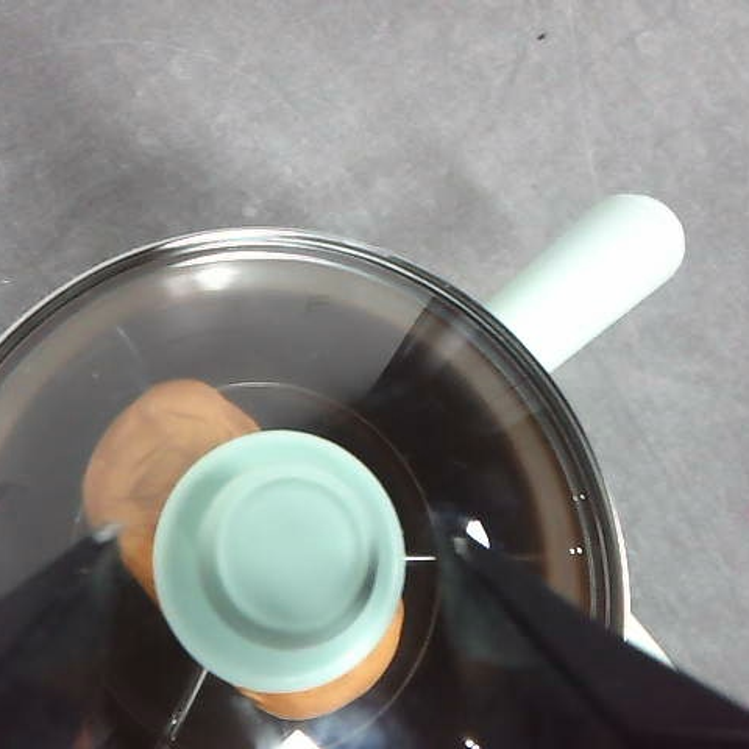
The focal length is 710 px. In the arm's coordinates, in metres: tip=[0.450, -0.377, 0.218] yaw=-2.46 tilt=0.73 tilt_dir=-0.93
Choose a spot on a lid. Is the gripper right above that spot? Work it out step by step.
Lid: at (259, 498)
Spot straight below the gripper: (284, 545)
Gap right in the image: about -0.004 m
Gap up in the image: about 0.006 m
Image right, in the arm's axes = (cos(yaw), sin(yaw)) = (cos(-2.46), sin(-2.46)) = (-0.777, -0.630)
Image up, in the arm's axes = (-sin(yaw), cos(yaw)) = (0.630, -0.777)
Move = gap right * image right + gap up * image up = -0.004 * (-0.777, -0.630) + 0.006 * (0.630, -0.777) = (0.007, -0.002) m
Goal = tip + move = (0.450, -0.377) + (0.007, -0.002) = (0.457, -0.379) m
Distance to move = sqrt(0.007^2 + (-0.002)^2) = 0.007 m
Lined up (within 0.02 m)? 0.007 < 0.02, so yes
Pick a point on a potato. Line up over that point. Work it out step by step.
Potato: at (158, 470)
Spot straight below the gripper: (284, 545)
Gap right in the image: about -0.029 m
Gap up in the image: about 0.022 m
Image right, in the arm's axes = (cos(yaw), sin(yaw)) = (cos(-2.46), sin(-2.46)) = (-0.777, -0.630)
Image up, in the arm's axes = (-sin(yaw), cos(yaw)) = (0.630, -0.777)
Move = gap right * image right + gap up * image up = -0.029 * (-0.777, -0.630) + 0.022 * (0.630, -0.777) = (0.036, 0.001) m
Goal = tip + move = (0.450, -0.377) + (0.036, 0.001) = (0.486, -0.376) m
Distance to move = sqrt(0.036^2 + 0.001^2) = 0.036 m
Already lined up (within 0.02 m)? 0.036 >= 0.02, so no
